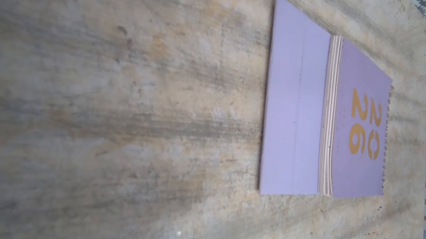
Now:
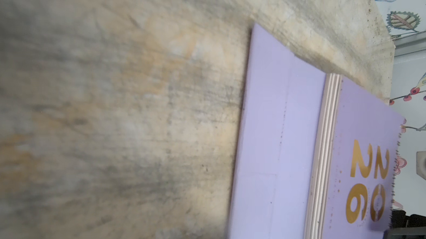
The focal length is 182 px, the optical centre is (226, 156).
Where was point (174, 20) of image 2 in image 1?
out of view
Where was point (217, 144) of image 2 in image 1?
[249, 66]
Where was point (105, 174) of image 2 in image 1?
[191, 63]
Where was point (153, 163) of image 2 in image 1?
[213, 66]
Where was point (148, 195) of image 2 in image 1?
[210, 83]
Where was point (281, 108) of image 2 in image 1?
[296, 50]
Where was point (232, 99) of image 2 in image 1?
[259, 40]
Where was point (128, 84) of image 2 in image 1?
[202, 20]
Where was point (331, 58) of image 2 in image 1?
[345, 26]
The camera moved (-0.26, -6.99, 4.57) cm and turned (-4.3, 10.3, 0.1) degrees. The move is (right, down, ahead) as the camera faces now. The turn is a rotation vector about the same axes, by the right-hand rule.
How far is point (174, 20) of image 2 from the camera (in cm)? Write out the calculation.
In image 1: out of view, so can't triangulate
Depth by eye ≈ 7.1 cm
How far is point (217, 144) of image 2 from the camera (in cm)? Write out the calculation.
In image 1: (249, 66)
Lens distortion: small, but non-square pixels can throw off triangulation
Depth by eye ≈ 9.0 cm
